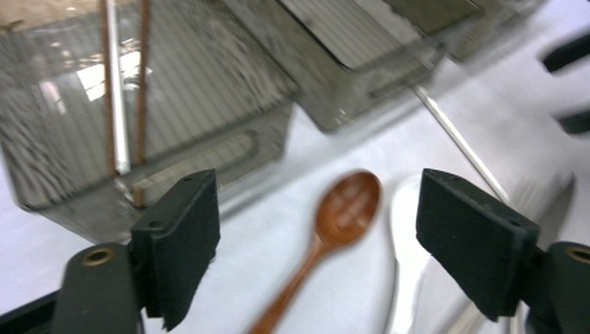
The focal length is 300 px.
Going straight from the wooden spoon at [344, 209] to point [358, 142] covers 2.9in.
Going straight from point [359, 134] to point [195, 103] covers 5.8in.
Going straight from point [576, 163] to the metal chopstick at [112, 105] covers 16.7in.
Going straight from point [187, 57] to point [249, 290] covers 8.6in.
